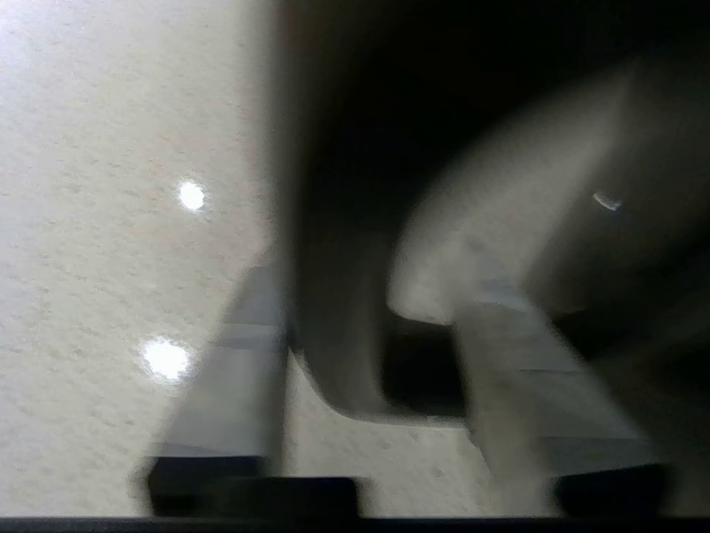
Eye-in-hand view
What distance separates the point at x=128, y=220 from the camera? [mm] 297 mm
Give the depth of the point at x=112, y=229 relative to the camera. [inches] 11.6 in
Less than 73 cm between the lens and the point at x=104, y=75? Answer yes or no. yes
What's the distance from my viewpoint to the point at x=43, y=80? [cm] 37.2 cm
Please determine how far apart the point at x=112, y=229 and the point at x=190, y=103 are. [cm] 11.4 cm
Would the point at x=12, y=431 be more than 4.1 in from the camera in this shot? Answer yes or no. yes
